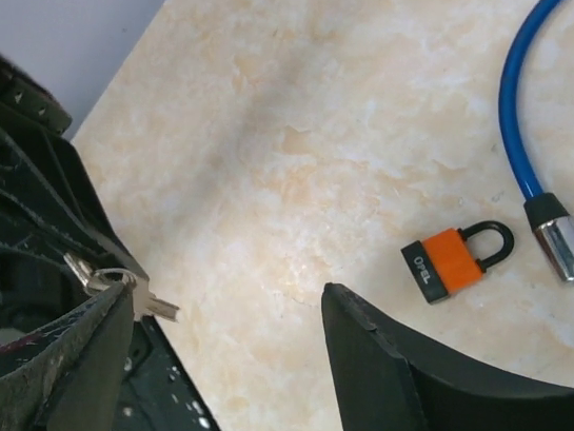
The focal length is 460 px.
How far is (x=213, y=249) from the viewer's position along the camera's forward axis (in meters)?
0.47

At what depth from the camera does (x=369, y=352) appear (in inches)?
3.92

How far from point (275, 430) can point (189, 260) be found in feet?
0.63

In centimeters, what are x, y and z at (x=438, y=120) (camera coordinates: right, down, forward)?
(12.3, -7.7, 38.7)

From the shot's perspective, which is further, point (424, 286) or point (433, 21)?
point (433, 21)

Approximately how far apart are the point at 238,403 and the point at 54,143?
305 mm

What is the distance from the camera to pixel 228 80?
520 millimetres

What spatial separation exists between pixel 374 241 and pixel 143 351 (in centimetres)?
27.4

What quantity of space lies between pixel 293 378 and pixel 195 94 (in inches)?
13.48

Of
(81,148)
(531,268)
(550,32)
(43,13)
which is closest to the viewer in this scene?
(531,268)

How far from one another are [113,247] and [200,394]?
0.29 meters

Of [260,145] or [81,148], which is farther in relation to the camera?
[81,148]

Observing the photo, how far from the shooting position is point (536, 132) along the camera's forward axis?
34.9cm

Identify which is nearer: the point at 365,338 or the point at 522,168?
the point at 365,338

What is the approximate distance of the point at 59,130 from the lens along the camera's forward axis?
0.20 metres

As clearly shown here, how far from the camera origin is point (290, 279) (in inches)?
16.46

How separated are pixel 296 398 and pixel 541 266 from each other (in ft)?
0.70

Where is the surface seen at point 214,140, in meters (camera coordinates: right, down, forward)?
(-0.082, -0.083, 0.508)

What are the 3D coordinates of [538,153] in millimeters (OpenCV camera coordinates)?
(179, -44, 345)

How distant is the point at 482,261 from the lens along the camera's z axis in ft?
1.10

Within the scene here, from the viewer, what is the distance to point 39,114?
18.5 centimetres

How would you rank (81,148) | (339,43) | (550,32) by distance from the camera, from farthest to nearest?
1. (81,148)
2. (339,43)
3. (550,32)

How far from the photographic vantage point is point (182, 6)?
593 mm
